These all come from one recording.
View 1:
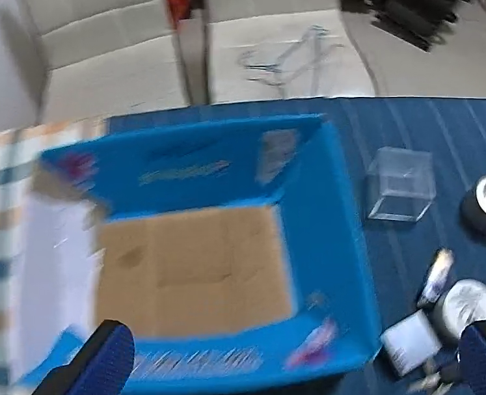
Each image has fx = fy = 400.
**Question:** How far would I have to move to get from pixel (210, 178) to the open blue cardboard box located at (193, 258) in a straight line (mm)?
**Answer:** roughly 95 mm

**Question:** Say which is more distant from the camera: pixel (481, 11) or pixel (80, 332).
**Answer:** Pixel (481, 11) sits farther back.

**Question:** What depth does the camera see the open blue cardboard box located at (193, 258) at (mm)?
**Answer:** Looks like 465 mm.

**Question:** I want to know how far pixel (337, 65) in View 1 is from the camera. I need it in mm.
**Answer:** 992 mm, roughly.

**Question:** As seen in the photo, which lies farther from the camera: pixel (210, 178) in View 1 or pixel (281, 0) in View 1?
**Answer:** pixel (281, 0) in View 1

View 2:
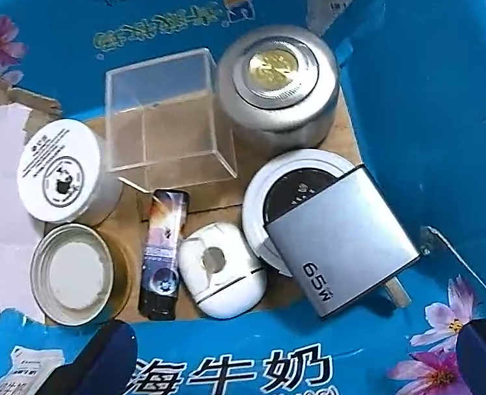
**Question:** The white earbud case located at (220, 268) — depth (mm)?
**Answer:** Its depth is about 226 mm.

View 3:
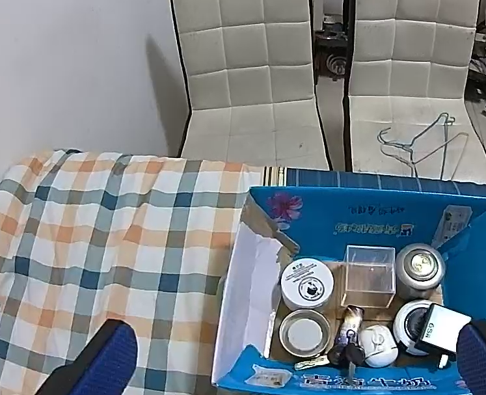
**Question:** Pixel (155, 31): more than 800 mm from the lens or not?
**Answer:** yes

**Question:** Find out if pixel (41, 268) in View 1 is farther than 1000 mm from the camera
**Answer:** no

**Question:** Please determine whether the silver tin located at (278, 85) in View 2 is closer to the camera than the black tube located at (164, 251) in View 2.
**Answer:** yes

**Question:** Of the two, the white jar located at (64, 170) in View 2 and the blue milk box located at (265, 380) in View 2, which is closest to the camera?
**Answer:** Should be the blue milk box.

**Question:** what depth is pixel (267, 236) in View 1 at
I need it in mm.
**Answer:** It's 467 mm away.

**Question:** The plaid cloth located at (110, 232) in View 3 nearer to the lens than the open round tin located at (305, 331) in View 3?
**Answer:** no

